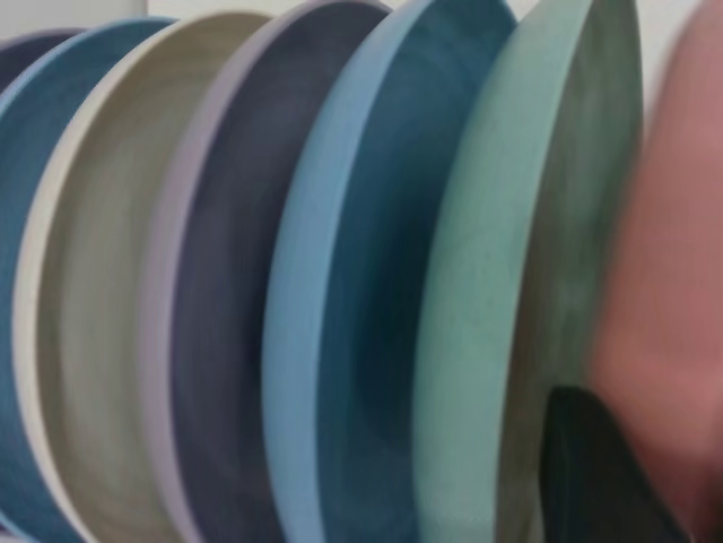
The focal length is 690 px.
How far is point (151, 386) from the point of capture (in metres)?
0.168

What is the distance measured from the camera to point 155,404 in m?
0.168

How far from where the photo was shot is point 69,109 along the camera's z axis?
0.746ft

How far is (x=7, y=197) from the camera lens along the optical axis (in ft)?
0.700

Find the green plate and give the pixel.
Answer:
(498, 283)

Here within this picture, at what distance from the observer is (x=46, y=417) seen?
7.27 inches

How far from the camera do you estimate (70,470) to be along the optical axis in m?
0.192

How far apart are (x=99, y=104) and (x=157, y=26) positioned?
2.72 inches

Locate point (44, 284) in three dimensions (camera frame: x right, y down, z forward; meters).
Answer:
(-0.085, 0.001, 0.183)

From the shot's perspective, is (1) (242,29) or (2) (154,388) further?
(1) (242,29)

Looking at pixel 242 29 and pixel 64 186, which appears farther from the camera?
pixel 242 29

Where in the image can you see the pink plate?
(672,283)

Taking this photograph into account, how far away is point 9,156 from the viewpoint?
0.212 m

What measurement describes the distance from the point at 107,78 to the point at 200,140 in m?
0.047

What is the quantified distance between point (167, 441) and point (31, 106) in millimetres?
118

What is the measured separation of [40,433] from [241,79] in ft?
0.353

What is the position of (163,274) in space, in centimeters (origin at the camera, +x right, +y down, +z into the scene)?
(-5.0, -0.1, 16.7)

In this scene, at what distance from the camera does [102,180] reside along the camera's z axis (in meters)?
0.201

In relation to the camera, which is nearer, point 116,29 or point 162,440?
point 162,440
